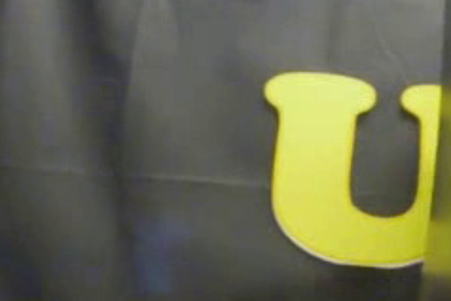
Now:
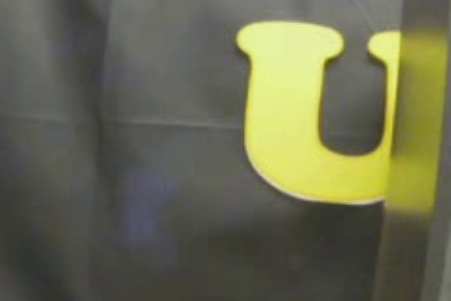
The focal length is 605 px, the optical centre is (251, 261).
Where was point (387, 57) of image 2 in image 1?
[422, 112]
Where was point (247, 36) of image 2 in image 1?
[275, 88]
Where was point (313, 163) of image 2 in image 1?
[344, 225]
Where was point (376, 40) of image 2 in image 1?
[409, 94]
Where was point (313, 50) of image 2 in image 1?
[344, 103]
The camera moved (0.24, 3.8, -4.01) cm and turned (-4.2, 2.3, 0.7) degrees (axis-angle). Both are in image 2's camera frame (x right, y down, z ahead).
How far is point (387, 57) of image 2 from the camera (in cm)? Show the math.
Same point in image 1: (422, 112)
Lens distortion: too large to triangulate
Depth ≈ 76.1 cm
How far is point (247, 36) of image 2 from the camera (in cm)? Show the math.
Same point in image 1: (275, 88)
Lens distortion: too large to triangulate
Depth ≈ 76.3 cm
